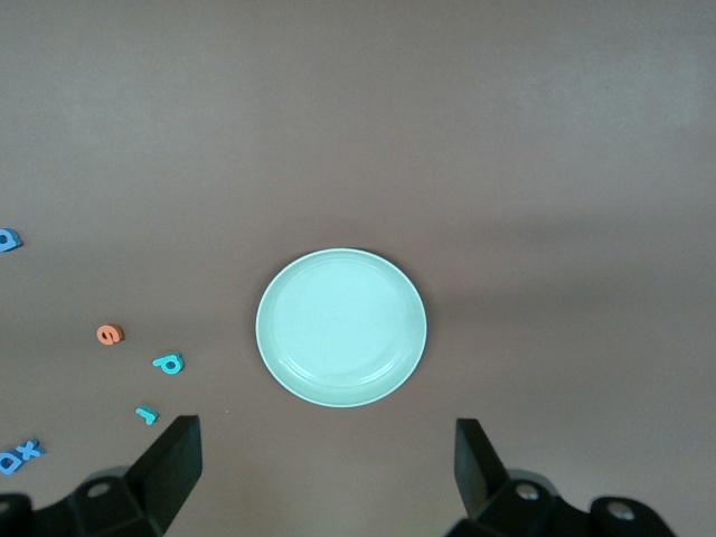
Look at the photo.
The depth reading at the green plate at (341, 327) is 52.4 cm.
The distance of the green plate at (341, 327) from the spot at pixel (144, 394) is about 27.0 cm.
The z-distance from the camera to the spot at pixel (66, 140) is 46.9 cm.
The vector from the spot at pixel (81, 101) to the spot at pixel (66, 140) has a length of 4.6 cm.
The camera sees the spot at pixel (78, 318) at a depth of 52.2 cm.
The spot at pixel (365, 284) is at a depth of 51.0 cm.
